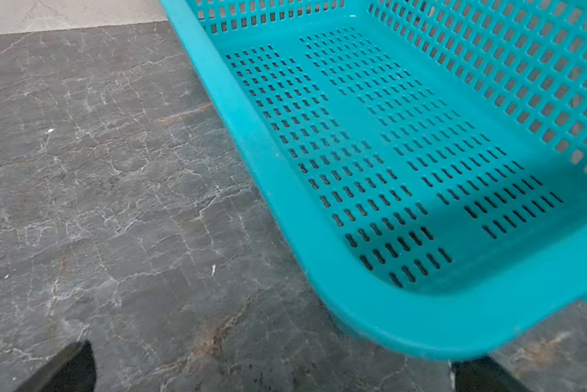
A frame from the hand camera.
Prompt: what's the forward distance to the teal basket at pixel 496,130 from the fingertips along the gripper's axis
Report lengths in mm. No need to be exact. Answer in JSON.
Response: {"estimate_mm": 199}

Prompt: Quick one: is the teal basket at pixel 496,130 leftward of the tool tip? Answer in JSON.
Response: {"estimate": false}

